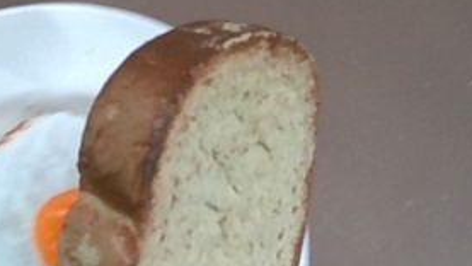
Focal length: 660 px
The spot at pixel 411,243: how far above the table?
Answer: 0.0 cm
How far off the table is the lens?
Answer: 27.5 cm
